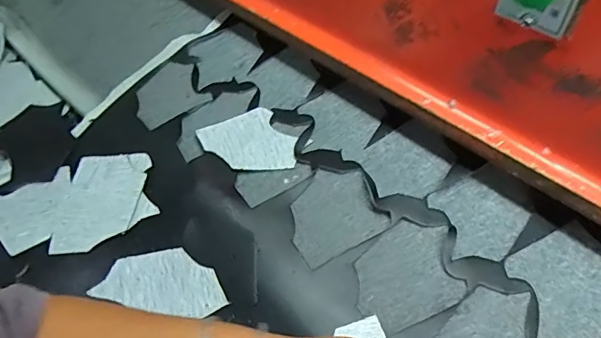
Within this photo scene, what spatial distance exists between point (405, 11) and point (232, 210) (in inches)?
11.30

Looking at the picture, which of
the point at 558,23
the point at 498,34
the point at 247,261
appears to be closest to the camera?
the point at 558,23

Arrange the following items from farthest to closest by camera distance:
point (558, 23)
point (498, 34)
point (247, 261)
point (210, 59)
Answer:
point (210, 59)
point (247, 261)
point (498, 34)
point (558, 23)

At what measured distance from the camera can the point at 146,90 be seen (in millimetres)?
668

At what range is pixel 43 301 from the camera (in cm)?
35.0

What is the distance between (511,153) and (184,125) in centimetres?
39.8

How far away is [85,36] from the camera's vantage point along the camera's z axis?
0.816 m

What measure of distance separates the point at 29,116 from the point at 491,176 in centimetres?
61.6

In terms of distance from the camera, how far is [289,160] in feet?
1.917

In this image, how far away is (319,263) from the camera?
0.503 meters

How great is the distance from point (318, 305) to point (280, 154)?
7.73 inches

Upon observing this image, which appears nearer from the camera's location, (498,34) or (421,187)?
(498,34)

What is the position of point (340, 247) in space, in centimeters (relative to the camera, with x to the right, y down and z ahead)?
(4.3, 8.5, 51.1)

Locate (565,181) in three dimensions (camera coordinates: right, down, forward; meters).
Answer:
(0.261, 0.012, 0.469)

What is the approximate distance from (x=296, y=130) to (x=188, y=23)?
283 millimetres

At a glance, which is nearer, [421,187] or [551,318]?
[551,318]

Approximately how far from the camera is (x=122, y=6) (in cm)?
78.7

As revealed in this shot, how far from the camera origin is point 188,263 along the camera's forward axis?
0.508 m

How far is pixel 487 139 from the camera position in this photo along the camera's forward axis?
0.504m

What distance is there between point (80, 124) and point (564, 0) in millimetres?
567

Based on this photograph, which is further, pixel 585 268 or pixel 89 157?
pixel 89 157

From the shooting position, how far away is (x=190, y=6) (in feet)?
2.563

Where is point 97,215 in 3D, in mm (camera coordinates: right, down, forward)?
(-235, 54, 539)
